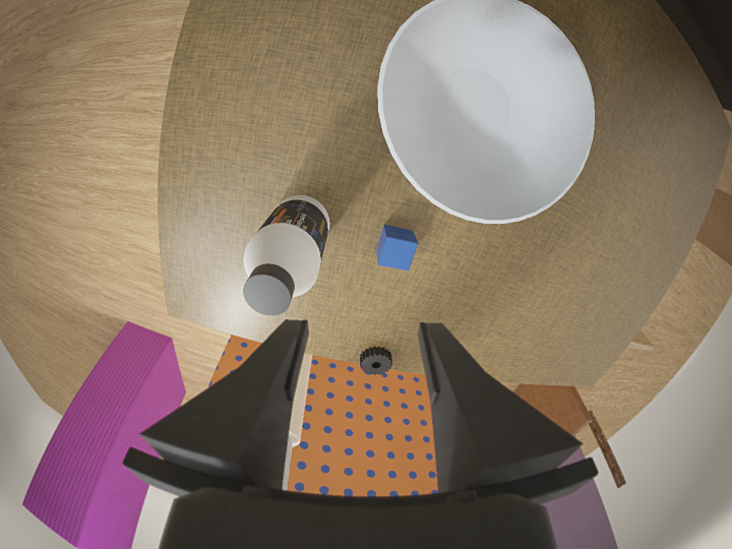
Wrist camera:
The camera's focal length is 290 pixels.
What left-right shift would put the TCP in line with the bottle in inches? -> 2.0 left
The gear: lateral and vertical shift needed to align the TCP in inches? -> 0.5 right; 7.3 down
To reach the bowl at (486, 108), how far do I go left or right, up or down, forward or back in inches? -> 4.1 right; 3.6 up; 6.7 forward
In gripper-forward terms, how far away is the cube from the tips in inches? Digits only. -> 5.7
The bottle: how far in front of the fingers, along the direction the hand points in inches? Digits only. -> 3.0
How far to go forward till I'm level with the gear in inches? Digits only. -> 6.5
